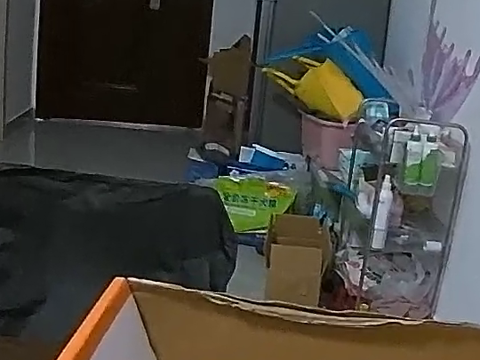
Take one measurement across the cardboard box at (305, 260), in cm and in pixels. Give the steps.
Real size ≈ 18.6 cm
Edge pixels: (266, 256), (329, 264)
Apparent size = √((329 − 266)² + (264 − 256)²) = 64 px
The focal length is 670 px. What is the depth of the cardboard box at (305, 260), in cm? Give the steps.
Depth = focal length × real size / apparent size = 670 × 18.6 / 64 = 194.7 cm
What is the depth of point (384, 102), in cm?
208.6
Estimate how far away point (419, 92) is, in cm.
222.2
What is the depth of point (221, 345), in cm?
32.5
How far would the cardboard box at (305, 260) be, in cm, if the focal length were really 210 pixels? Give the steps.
Depth = focal length × real size / apparent size = 210 × 18.6 / 64 = 61.0 cm
